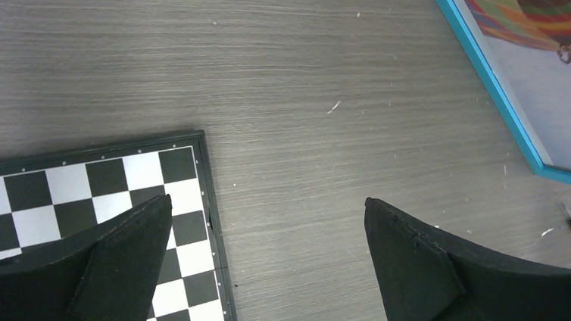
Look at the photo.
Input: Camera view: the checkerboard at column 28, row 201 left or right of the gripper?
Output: left
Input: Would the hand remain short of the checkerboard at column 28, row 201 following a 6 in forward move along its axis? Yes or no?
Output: no
